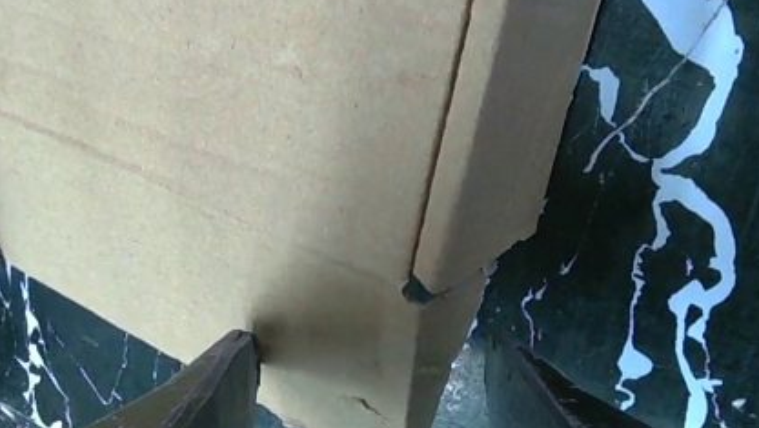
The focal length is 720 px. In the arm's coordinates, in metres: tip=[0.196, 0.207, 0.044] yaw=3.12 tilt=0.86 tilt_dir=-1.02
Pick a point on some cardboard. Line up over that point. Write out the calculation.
Cardboard: pixel (235, 70)
Spot straight below the gripper: (373, 353)
Error right in the image ≈ -0.014 m
Error up in the image ≈ 0.057 m
Image right, in the arm's axes = (cos(yaw), sin(yaw)) = (cos(3.12), sin(3.12)) = (-1.000, 0.022)
Image up, in the arm's axes = (-sin(yaw), cos(yaw)) = (-0.022, -1.000)
Move = error right * image right + error up * image up = -0.014 * (-1.000, 0.022) + 0.057 * (-0.022, -1.000) = (0.013, -0.057) m
Target = tip + move = (0.196, 0.207) + (0.013, -0.057) = (0.209, 0.150) m
Distance to move = sqrt(0.013^2 + (-0.057)^2) = 0.058 m
Lined up before moving (within 0.02 m)? 0.058 >= 0.02, so no
